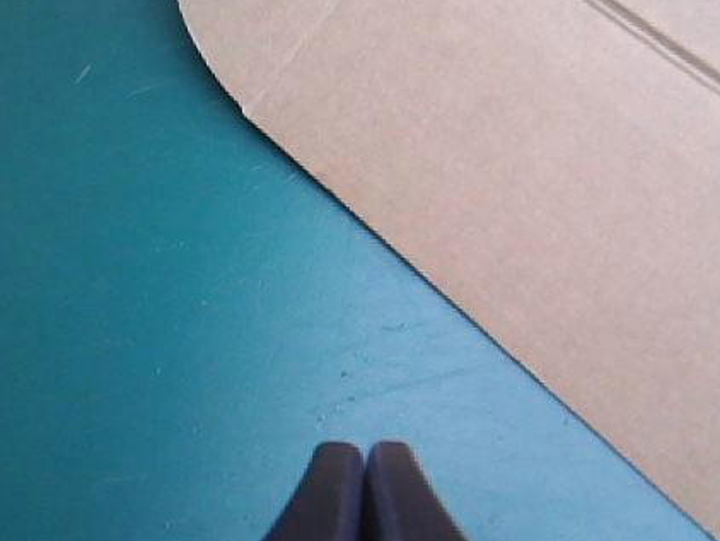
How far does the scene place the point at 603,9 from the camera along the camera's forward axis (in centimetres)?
29.2

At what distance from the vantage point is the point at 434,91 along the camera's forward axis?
28.6 centimetres

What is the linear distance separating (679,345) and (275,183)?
0.137 m

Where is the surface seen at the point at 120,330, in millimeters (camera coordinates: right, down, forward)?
(-77, 19, 270)

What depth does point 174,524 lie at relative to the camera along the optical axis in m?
0.248

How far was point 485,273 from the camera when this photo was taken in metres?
0.264

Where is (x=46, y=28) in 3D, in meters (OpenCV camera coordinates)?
(-0.115, -0.089, 0.313)

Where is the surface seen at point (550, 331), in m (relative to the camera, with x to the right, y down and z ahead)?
(0.058, 0.019, 0.256)

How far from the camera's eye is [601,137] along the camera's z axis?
0.275 metres

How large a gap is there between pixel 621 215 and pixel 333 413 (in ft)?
0.357

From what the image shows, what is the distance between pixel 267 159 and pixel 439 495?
12.4 centimetres

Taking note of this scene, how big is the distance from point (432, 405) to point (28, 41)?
0.653 feet

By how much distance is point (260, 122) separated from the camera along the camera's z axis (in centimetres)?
28.7

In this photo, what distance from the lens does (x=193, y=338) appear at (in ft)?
0.877

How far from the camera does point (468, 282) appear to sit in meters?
0.264

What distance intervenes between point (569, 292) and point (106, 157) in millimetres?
162

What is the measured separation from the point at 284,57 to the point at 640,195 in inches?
5.05

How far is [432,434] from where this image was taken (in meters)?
0.250
